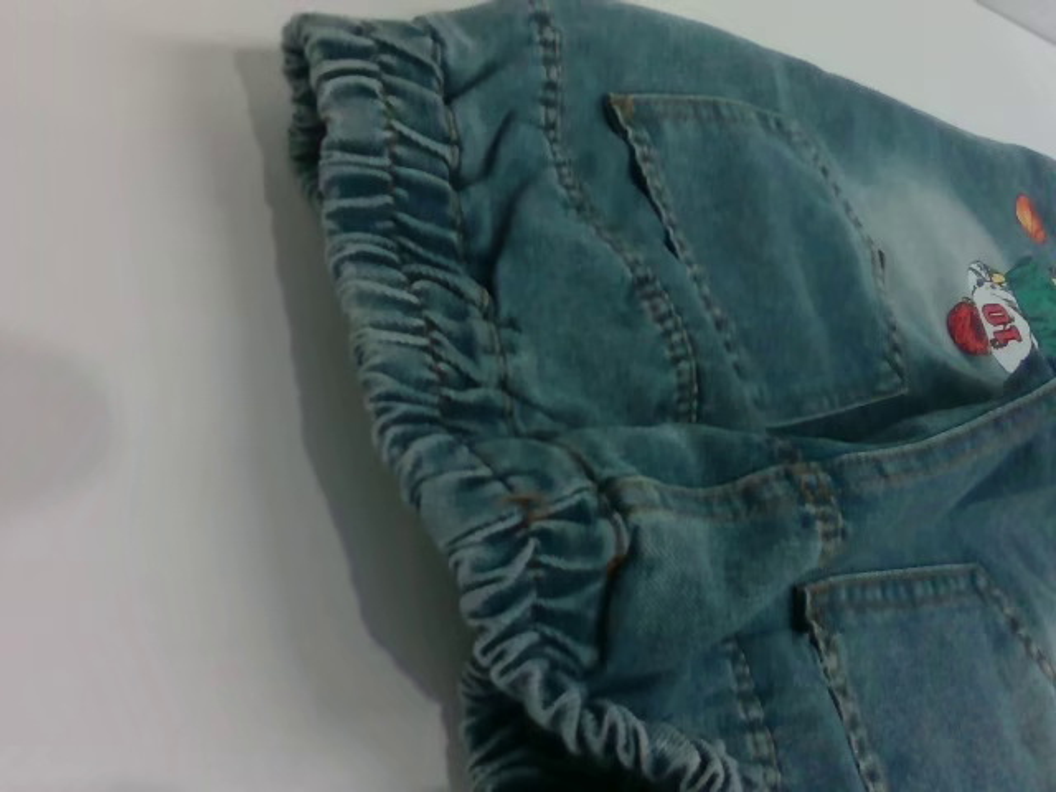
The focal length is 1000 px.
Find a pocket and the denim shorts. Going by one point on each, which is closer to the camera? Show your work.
Pocket: pixel (771, 240), depth ≈ 34.3 cm
Denim shorts: pixel (702, 312), depth ≈ 28.4 cm
Compare the depths: 28.4 < 34.3
Answer: denim shorts
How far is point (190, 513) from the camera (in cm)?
19.7
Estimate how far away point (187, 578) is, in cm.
19.2
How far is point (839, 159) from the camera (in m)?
0.413
